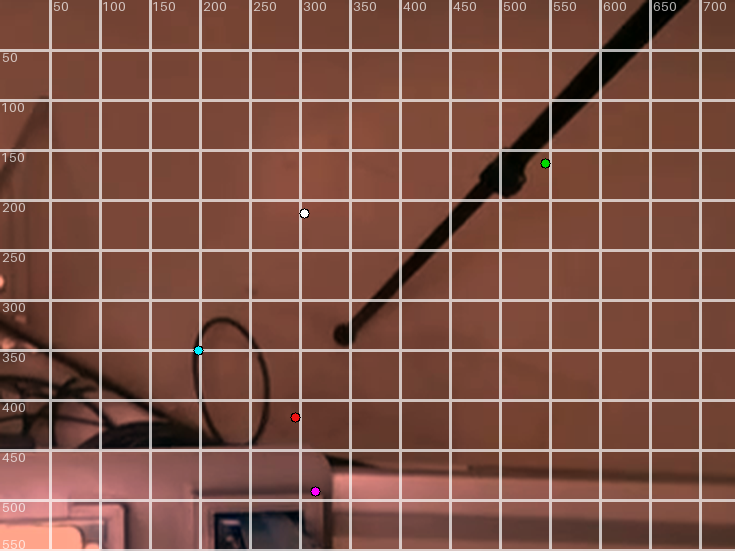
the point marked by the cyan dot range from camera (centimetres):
113.3
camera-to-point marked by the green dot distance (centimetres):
130.9
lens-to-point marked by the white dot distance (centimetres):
121.3
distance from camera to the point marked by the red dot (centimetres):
114.3
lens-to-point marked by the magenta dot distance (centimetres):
28.5
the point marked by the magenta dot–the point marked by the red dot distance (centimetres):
86.9
